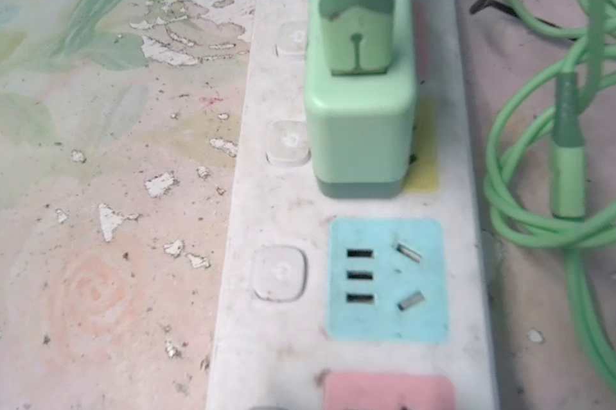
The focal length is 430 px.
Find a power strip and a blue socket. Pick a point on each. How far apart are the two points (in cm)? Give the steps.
Power strip: at (266, 351), depth ≈ 12.1 cm
Blue socket: at (387, 324), depth ≈ 12.1 cm
Gap across the image ≈ 3.4 cm
Depth gap = 12.1 − 12.1 = 0.0 cm
Total distance = √(gap across the image² + depth gap²) = √(3.4² + 0.0²) = 3.4 cm
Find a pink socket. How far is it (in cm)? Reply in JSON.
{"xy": [361, 394], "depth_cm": 11.5}
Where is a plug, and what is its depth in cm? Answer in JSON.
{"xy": [353, 131], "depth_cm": 10.4}
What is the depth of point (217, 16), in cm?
21.4
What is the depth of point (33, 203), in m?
0.183
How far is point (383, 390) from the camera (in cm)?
11.5
